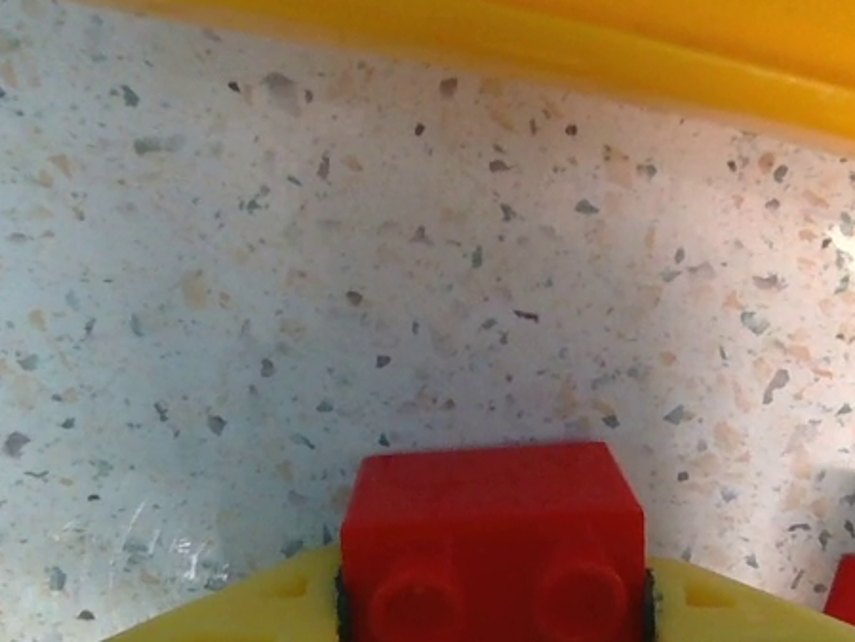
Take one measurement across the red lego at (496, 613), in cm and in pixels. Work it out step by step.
Physical span ≈ 3.1 cm
Opposite edges: (352, 615), (645, 611)
Span in the image = √((645 - 352)² + (615 - 611)²) = 293 px
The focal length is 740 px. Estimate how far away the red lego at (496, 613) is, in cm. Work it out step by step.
Depth = focal length · physical span / span in the image = 740 · 3.1 / 293 = 7.8 cm
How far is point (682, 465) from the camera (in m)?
0.098
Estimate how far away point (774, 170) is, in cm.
9.2
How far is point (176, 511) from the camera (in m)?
0.093
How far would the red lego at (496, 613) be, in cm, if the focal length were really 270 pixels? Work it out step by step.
Depth = focal length · physical span / span in the image = 270 · 3.1 / 293 = 2.9 cm
